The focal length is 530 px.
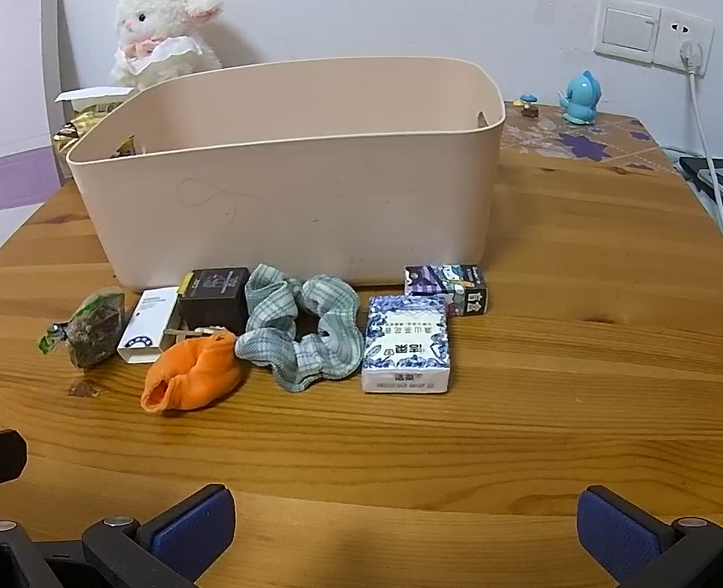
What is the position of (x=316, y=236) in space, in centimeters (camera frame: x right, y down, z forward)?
(-2.8, -3.5, 32.6)

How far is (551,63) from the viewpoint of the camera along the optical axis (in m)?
0.649

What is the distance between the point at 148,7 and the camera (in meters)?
0.568

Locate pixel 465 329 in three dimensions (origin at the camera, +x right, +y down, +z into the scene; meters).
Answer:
(0.065, 0.021, 0.327)

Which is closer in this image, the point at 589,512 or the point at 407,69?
the point at 589,512

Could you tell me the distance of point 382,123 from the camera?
46.8cm

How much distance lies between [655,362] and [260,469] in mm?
241

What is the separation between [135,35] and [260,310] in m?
0.506

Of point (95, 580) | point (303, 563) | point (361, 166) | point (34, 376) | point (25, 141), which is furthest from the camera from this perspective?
point (25, 141)

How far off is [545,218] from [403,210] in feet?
0.579

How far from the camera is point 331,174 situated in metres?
0.296

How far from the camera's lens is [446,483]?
241 millimetres

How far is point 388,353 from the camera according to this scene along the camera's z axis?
0.931 ft

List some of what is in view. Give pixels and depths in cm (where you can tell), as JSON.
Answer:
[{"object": "blue figurine", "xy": [582, 95], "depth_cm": 59.5}, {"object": "black box", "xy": [214, 297], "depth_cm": 31.9}, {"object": "white box", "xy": [150, 324], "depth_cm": 32.9}, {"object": "blue-and-white box", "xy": [408, 343], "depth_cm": 28.8}, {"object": "green checked scrunchie", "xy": [305, 329]}, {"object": "green snack packet", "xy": [93, 327], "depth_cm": 30.3}]

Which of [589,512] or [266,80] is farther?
[266,80]

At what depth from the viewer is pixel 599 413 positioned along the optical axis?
0.876 ft

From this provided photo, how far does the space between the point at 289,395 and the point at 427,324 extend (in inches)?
3.43

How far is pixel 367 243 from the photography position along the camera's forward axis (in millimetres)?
329
